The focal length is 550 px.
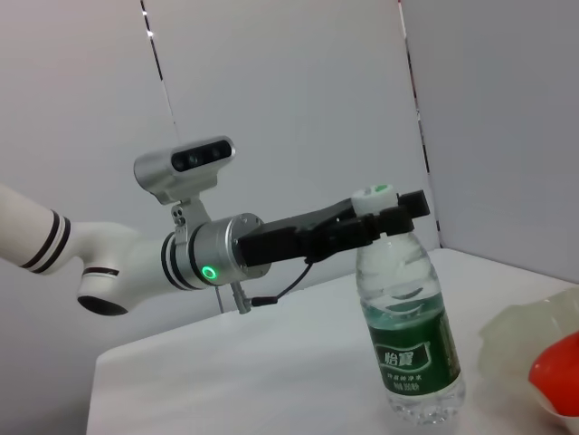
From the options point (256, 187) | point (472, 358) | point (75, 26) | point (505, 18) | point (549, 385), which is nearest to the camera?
point (549, 385)

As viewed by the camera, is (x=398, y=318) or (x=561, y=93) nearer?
(x=398, y=318)

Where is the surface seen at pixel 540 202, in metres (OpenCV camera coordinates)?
(0.322, -0.022, 0.728)

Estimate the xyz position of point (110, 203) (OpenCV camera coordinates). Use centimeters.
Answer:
(-28.3, -2.4, 84.2)

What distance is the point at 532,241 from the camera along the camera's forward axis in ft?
2.516

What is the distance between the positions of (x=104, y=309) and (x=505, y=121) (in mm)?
560

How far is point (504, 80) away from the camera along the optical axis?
2.387 ft

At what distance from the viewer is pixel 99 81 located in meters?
0.809

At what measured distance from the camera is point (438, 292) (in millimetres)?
431

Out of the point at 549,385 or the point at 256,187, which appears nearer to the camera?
the point at 549,385

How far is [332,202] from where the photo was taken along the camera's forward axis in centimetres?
93.9

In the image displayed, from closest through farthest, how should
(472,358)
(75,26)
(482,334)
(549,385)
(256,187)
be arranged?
(549,385) → (482,334) → (472,358) → (75,26) → (256,187)

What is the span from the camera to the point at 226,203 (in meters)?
0.891

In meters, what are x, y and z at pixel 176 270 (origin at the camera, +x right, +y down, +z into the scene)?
(-0.109, 0.047, 0.505)

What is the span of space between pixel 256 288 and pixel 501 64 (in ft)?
1.661

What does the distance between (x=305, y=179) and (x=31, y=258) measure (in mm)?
497

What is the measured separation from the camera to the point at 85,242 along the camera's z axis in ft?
1.756

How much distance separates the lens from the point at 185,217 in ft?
1.653

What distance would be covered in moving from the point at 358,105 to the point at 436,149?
0.151m

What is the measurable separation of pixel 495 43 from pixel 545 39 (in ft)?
0.298

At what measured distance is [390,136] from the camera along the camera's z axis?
0.947 meters

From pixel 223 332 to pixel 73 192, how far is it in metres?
0.306

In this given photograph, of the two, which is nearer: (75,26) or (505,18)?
(505,18)
